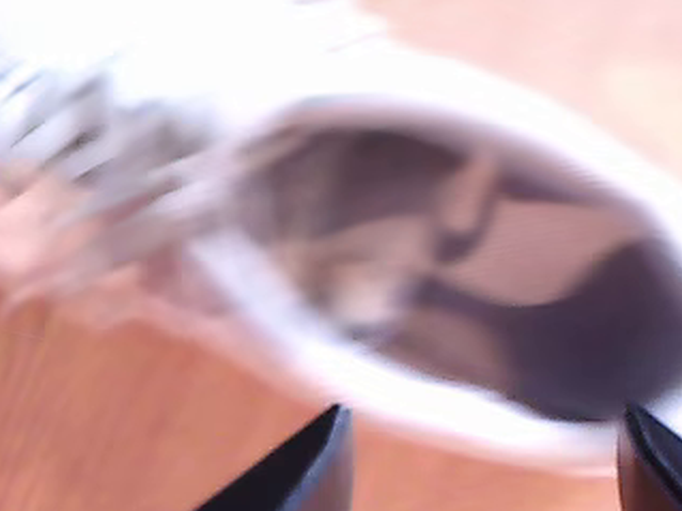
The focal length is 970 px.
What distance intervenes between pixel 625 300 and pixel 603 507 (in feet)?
0.213

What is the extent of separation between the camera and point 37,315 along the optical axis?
0.309 metres

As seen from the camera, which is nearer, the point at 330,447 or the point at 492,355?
the point at 330,447

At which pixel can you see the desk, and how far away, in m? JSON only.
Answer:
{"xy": [670, 35], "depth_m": 0.294}

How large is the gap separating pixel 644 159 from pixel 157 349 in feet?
0.526

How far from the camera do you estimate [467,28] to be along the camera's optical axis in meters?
0.300

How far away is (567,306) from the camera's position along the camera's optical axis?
287 millimetres

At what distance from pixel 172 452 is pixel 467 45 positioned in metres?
0.153

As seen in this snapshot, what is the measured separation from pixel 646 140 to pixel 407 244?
8.2 centimetres

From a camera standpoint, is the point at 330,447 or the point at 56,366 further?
the point at 56,366

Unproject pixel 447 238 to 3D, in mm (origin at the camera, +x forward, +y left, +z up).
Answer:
(297, -33, 5)

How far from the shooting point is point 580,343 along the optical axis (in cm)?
28.6

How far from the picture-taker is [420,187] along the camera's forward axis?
0.296 metres

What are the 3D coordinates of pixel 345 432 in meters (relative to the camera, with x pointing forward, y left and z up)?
(0.124, -0.001, -0.022)

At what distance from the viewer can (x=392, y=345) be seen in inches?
11.71

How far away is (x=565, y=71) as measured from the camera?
297 millimetres

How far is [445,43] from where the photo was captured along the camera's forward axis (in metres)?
0.300
